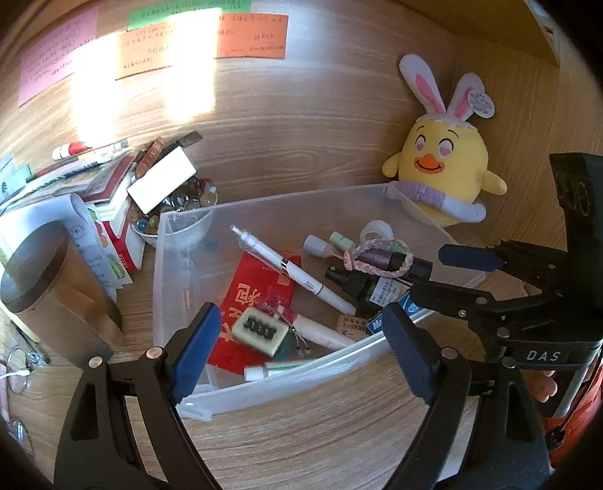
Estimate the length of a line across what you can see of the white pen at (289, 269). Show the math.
Physical size ≈ 13.1 cm
Edges: (231, 229), (354, 314)
Apparent size = √((354 − 231)² + (314 − 229)²) = 150 px
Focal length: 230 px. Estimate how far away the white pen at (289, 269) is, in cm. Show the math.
Depth = focal length × physical size / apparent size = 230 × 13.1 / 150 = 20.1 cm
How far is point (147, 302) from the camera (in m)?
0.196
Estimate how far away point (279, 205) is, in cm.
22.2
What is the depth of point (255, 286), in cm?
19.3
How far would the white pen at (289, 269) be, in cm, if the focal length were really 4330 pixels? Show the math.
Depth = focal length × physical size / apparent size = 4330 × 13.1 / 150 = 378.2 cm
